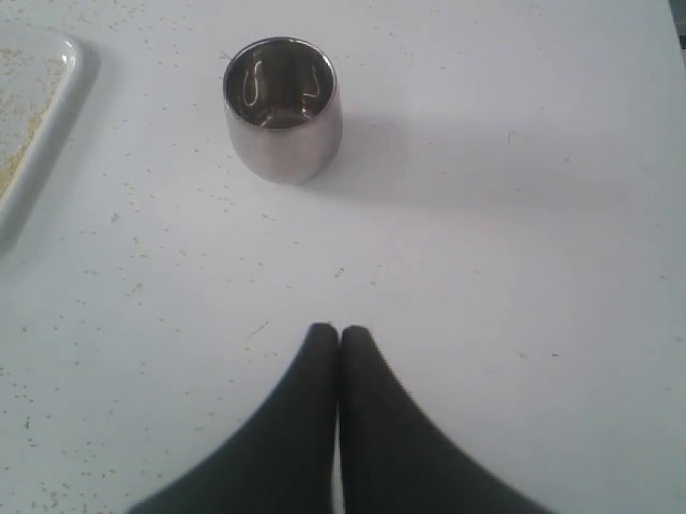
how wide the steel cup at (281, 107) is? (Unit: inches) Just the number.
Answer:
3
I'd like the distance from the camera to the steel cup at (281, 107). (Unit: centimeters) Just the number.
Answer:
37
